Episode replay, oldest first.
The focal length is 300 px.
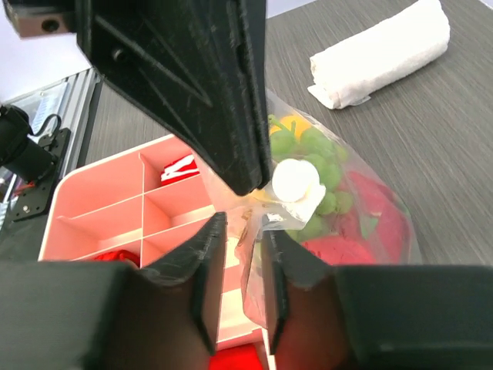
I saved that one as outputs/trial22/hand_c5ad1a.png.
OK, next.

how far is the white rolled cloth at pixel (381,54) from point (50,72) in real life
741 millimeters
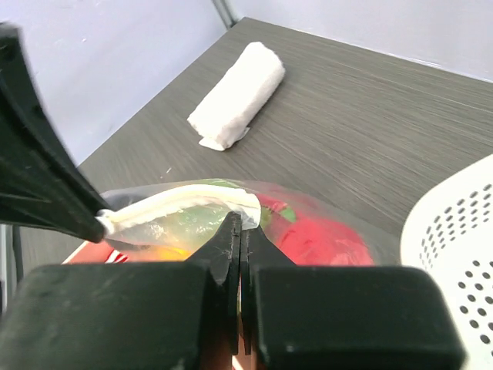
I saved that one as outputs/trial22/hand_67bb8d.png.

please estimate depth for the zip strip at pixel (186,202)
163 millimeters
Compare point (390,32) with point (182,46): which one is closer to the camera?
point (390,32)
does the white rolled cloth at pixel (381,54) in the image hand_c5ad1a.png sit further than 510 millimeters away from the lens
nope
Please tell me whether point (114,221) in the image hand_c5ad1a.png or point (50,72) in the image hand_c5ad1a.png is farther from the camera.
point (50,72) in the image hand_c5ad1a.png
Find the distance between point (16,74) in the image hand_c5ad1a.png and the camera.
713 millimeters
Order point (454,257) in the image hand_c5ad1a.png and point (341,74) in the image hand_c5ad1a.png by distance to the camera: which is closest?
point (454,257) in the image hand_c5ad1a.png
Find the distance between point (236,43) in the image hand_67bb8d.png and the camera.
664 millimeters
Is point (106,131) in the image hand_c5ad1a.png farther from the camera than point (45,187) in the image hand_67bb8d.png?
yep
